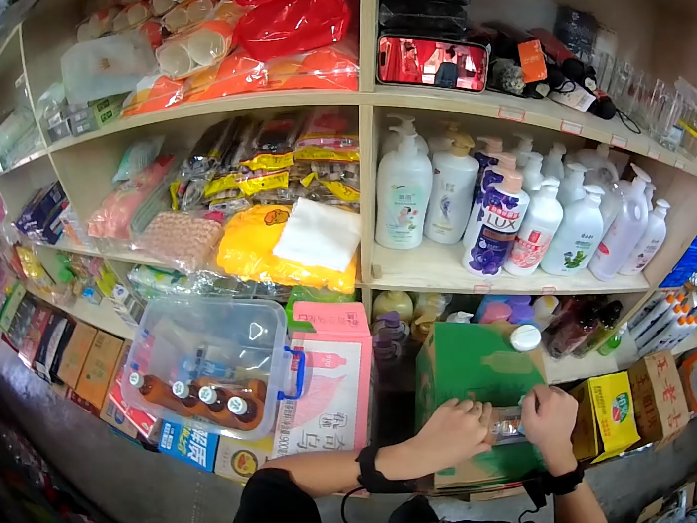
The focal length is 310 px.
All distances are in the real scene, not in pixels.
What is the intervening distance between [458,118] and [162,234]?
761 mm

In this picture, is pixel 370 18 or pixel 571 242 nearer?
pixel 370 18

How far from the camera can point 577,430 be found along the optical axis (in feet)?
2.164

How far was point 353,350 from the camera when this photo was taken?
56.6cm

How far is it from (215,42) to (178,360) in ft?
2.582

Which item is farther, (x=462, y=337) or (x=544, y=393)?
(x=462, y=337)

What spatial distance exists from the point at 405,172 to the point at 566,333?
71.3 centimetres

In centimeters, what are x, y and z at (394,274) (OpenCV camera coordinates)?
(9.5, 2.7, 62.6)

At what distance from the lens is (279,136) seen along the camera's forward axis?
2.004 ft

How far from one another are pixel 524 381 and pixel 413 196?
41.1 cm

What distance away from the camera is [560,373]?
851 millimetres

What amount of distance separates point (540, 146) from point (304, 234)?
0.589 m

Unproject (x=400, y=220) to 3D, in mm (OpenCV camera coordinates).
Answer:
(104, -83, 600)

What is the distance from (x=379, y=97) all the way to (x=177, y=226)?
59.8 cm

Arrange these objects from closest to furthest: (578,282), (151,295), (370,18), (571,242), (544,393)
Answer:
(370,18)
(544,393)
(571,242)
(578,282)
(151,295)

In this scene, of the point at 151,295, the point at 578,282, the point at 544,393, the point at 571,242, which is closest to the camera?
the point at 544,393

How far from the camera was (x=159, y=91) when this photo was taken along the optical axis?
0.385 meters

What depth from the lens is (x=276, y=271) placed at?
1.927ft

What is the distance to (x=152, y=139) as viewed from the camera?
714mm

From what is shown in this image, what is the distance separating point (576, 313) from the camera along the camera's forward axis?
72.5cm

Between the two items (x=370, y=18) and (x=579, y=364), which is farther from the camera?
(x=579, y=364)

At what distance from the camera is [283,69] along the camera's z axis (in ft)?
1.141

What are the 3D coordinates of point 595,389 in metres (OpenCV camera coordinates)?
(0.774, 0.438, 0.671)
